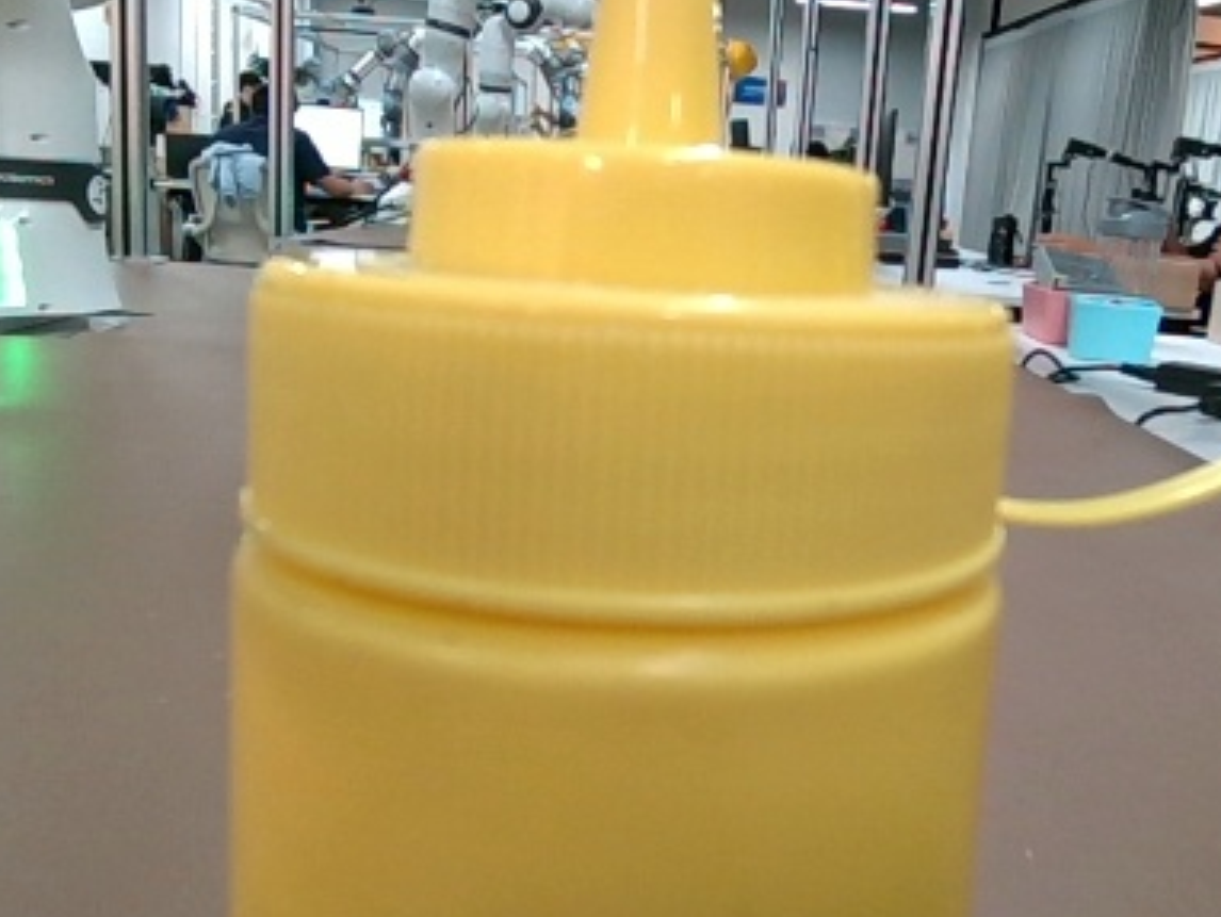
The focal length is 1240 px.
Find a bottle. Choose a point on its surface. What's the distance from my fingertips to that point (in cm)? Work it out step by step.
Where the fingertips would meet: pixel (632, 890), depth ≈ 16.4 cm
Bottle: pixel (621, 662), depth ≈ 7.4 cm
Forward = object depth − fingertip depth = 7.4 − 16.4 = -9.0 cm
Right of the fingertips ≈ 0.5 cm
Down from the fingertips ≈ -4.6 cm
Straight-line distance = √(forward² + right² + down²) = √((-9.0)² + 0.5² + (-4.6)²) = 10.1 cm
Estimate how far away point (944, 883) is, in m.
0.09
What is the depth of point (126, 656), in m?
0.42
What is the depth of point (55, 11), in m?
1.09
